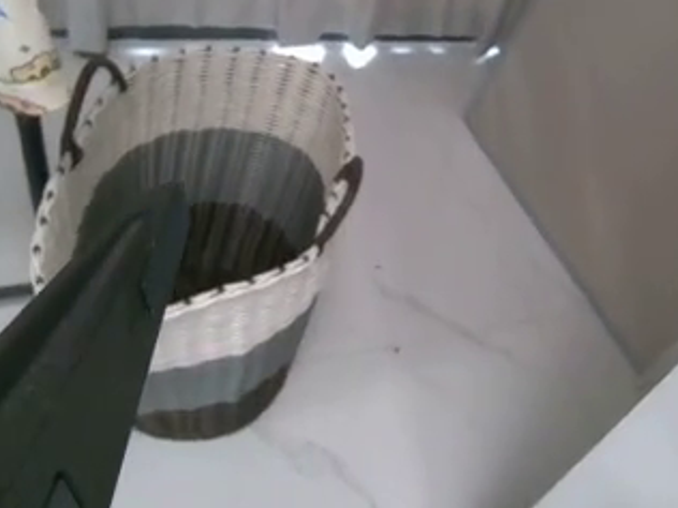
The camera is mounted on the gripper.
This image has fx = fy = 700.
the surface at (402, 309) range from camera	1.37 meters
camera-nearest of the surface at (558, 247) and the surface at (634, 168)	the surface at (634, 168)
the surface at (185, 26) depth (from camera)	1.73 meters
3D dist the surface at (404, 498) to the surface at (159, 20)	1.23 meters
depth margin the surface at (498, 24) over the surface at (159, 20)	0.33 meters
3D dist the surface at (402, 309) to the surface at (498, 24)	1.08 meters
